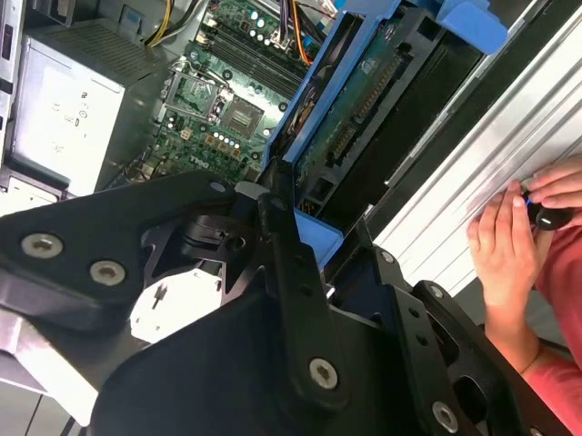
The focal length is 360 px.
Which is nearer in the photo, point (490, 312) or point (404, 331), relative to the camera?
point (404, 331)

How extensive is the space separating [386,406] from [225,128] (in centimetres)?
42.8

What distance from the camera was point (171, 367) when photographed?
6.3 centimetres

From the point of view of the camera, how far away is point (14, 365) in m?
0.072

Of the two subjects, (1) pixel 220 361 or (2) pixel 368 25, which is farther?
(2) pixel 368 25

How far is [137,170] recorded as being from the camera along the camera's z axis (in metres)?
0.457

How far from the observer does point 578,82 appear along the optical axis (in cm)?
42.7

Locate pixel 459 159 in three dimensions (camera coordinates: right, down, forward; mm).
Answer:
(231, -76, 487)

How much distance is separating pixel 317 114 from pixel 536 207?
0.457 meters

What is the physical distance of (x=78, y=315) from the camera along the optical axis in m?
0.064

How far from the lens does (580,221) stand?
18.43 inches

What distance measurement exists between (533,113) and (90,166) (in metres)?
0.514

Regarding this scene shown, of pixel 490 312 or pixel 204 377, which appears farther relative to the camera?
pixel 490 312

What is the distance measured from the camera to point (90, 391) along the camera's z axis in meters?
0.061

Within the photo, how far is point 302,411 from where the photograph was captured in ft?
0.200

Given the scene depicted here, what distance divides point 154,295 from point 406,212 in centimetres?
45.4

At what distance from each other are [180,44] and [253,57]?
3.56 inches

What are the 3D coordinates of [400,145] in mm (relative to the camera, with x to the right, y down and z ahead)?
(37, -23, 121)

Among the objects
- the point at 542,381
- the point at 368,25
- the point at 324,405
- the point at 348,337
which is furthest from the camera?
the point at 542,381

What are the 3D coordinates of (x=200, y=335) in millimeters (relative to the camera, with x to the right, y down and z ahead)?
(-18, 24, 71)

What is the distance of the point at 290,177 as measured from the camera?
0.143 meters

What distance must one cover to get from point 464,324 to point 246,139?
0.399 meters

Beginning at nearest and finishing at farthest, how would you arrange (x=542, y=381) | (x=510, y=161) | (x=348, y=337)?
(x=348, y=337) → (x=510, y=161) → (x=542, y=381)
